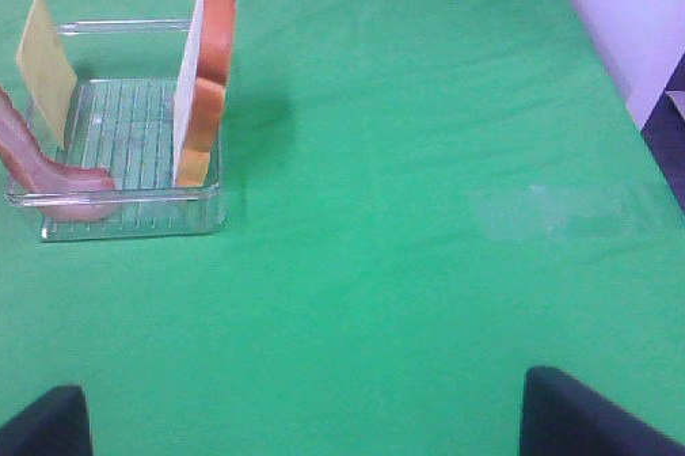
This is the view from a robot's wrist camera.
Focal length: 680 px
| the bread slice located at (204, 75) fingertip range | 0.315 metres. |
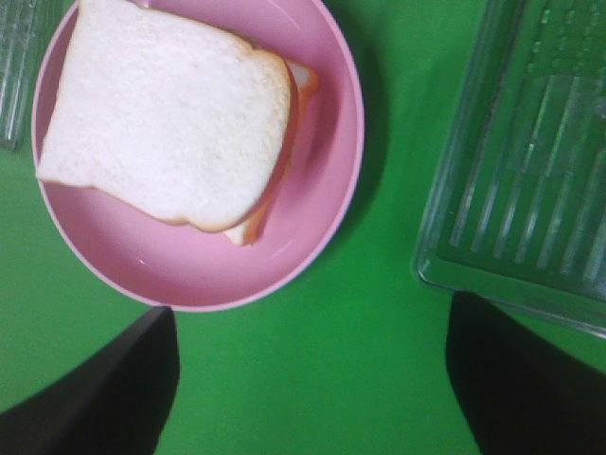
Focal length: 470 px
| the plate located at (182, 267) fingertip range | 0.193 metres. |
